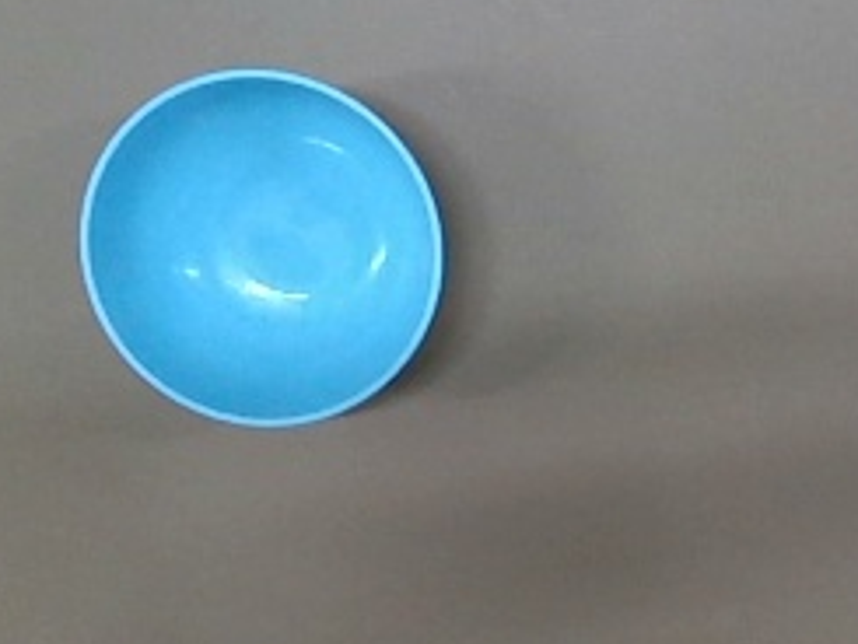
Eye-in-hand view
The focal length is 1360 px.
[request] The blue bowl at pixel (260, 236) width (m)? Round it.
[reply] Approx. 0.13 m
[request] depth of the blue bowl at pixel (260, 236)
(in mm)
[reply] Approx. 545 mm
